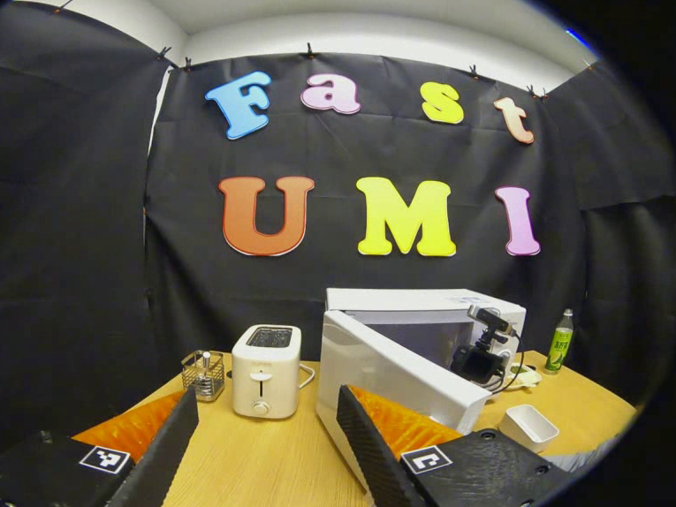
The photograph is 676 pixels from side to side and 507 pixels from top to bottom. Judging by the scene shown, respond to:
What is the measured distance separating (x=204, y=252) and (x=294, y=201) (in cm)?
36.2

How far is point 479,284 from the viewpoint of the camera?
0.905 meters

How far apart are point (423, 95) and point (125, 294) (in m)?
1.437

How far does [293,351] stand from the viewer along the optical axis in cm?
45.3

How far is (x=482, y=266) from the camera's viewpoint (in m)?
0.912

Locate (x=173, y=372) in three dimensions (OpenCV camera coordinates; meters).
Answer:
(-0.610, 0.523, 0.857)

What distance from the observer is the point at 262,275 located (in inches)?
35.00

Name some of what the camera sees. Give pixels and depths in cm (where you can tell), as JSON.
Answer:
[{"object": "toaster", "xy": [266, 371], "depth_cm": 41.7}, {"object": "tabletop", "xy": [261, 488]}, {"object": "microwave oven", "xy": [420, 337]}]

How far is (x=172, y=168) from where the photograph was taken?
877 mm

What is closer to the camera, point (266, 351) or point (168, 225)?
point (266, 351)

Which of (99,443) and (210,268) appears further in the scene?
(210,268)

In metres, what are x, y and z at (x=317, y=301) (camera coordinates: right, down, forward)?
(-0.062, 0.174, 0.890)

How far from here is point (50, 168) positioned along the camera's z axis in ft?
1.465

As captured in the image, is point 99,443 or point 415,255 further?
point 415,255

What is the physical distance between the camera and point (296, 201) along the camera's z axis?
91.3 centimetres

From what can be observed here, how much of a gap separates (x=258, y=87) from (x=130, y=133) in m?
0.545

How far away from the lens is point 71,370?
1.575ft

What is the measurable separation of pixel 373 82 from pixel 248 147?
1.986 feet
